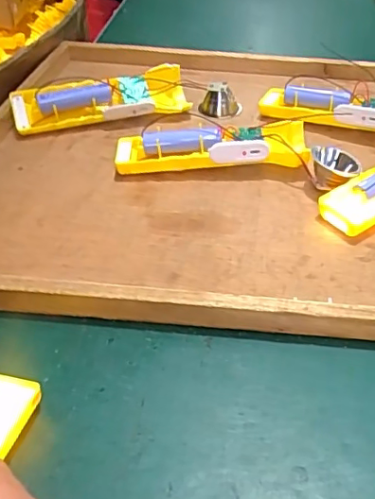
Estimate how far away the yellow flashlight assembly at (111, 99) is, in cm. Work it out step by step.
Endpoints: (12, 117), (182, 86)
Physical size ≈ 16.8 cm
Size in the image = sqrt((182 - 12)^2 + (117 - 86)^2) = 173 px
Focal length ≈ 530 px
Depth = focal length * physical size / size in the image = 530 * 16.8 / 173 = 51.5 cm
